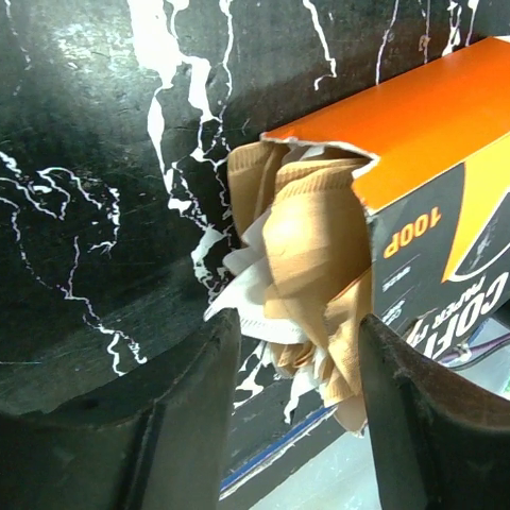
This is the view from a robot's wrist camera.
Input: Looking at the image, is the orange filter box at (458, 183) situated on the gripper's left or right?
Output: Going by the photo, right.
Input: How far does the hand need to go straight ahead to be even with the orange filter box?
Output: I'd say 2.9 cm.
